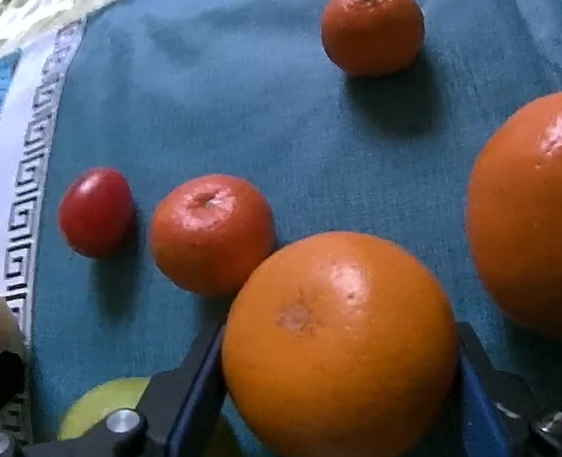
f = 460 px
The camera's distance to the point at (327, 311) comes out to ninety-one millimetres.
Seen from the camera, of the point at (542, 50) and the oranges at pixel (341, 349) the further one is the point at (542, 50).
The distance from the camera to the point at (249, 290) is one hundred six millimetres.
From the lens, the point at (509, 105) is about one hundred thirty-six millimetres away.
